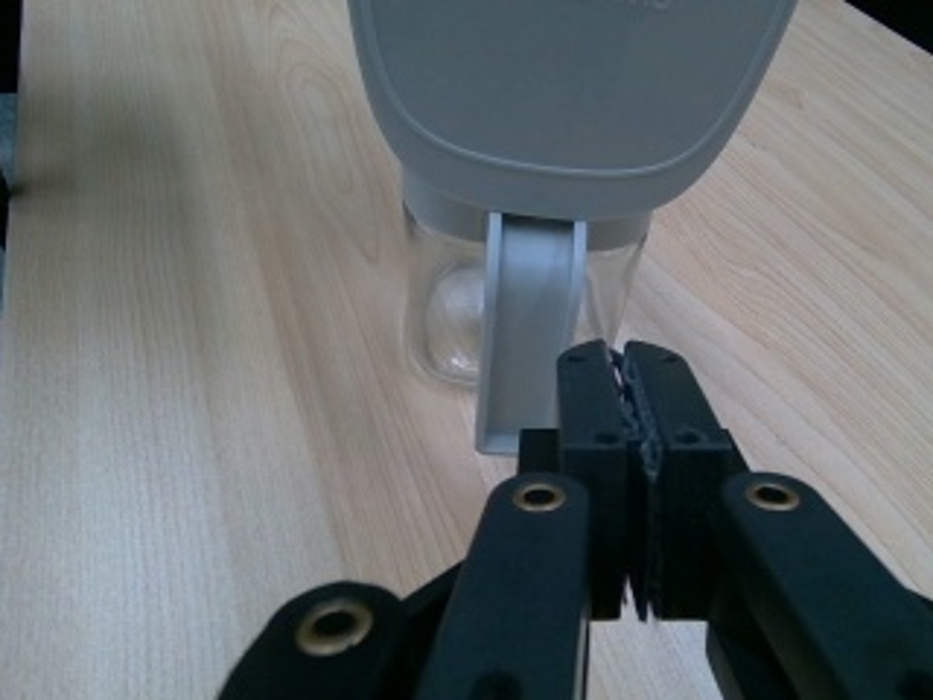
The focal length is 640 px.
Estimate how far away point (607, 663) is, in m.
0.173
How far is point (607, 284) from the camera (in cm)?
19.3
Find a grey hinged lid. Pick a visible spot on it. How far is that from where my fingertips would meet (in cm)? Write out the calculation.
Where the fingertips would meet: pixel (611, 386), depth ≈ 11.2 cm
Grey hinged lid: pixel (561, 106), depth ≈ 12.4 cm
Ahead = object depth - fingertip depth = 12.4 - 11.2 = 1.2 cm
Right of the fingertips ≈ -0.9 cm
Down from the fingertips ≈ -5.4 cm
Straight-line distance = √(ahead² + right² + down²) = √(1.2² + (-0.9)² + (-5.4)²) = 5.6 cm
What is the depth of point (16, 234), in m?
0.244
